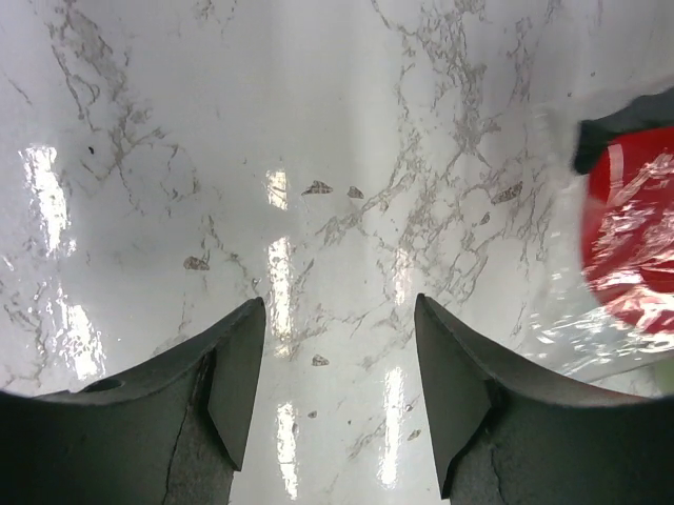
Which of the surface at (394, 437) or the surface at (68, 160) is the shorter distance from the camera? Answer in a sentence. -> For the surface at (394, 437) versus the surface at (68, 160), closer to the camera is the surface at (68, 160).
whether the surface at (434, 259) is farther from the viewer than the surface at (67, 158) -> yes
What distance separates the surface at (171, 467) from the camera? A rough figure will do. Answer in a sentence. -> The surface at (171, 467) lies at roughly 7 cm from the camera.
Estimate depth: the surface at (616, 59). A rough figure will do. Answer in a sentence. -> In camera coordinates, the surface at (616, 59) has a depth of 26 cm.
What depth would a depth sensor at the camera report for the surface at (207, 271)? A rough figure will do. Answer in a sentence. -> The distance from the camera to the surface at (207, 271) is 18 cm.
